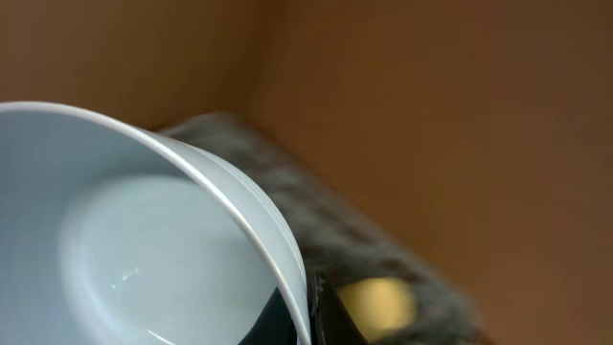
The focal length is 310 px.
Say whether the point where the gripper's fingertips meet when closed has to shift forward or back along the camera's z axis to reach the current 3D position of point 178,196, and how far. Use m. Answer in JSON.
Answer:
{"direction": "forward", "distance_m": 0.028}

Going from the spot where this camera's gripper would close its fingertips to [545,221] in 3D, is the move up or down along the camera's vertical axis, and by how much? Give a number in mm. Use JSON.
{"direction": "down", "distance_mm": 32}

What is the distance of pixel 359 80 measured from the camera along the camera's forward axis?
1.466ft

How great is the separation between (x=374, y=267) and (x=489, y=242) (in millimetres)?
173

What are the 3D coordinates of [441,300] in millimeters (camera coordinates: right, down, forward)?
(208, 195, 467)

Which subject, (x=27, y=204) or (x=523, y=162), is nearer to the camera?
(x=27, y=204)

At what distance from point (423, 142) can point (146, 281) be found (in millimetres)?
401

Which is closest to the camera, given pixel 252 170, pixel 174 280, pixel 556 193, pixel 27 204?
pixel 27 204

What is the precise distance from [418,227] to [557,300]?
8.40 inches

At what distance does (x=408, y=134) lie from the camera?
1.464 feet

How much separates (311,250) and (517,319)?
334 mm

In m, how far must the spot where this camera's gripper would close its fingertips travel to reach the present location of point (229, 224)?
0.042

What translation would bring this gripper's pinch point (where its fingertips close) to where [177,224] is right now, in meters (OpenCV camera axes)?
(-0.051, -0.013, 0.031)

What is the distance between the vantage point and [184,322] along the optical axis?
13.0cm

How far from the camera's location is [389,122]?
1.481ft

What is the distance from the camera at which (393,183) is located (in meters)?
0.485

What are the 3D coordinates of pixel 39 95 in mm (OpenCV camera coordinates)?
(-285, -82, 332)

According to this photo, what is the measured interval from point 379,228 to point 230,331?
16.59 inches

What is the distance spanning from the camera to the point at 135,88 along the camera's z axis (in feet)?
1.329

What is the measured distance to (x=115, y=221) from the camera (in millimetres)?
127

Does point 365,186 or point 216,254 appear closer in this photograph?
point 216,254

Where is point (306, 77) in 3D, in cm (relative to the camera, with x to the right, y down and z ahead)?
(0.5, -14.7, 48.3)

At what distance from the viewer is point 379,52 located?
0.416 metres

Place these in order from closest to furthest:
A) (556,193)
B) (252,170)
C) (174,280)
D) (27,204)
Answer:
1. (27,204)
2. (174,280)
3. (556,193)
4. (252,170)

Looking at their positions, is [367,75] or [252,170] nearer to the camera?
[367,75]

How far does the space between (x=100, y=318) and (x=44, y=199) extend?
0.056 meters

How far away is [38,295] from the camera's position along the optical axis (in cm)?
11.8
